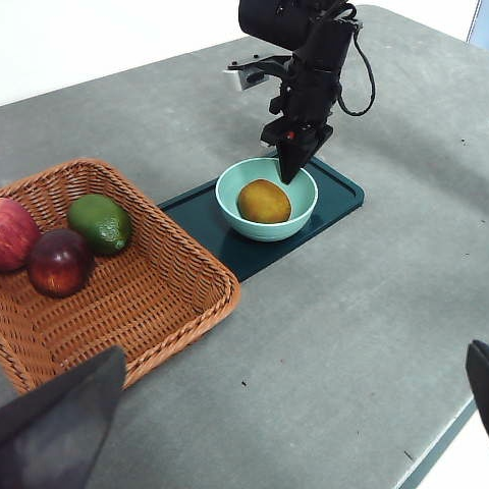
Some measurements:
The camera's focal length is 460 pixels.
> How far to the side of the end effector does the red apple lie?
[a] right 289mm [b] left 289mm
b
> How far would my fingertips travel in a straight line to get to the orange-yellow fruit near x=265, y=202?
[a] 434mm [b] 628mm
a
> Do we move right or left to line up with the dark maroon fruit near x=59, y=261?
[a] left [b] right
a
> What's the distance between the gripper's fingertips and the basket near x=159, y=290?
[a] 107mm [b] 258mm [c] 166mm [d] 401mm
d
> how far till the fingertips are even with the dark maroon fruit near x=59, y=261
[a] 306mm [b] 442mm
a
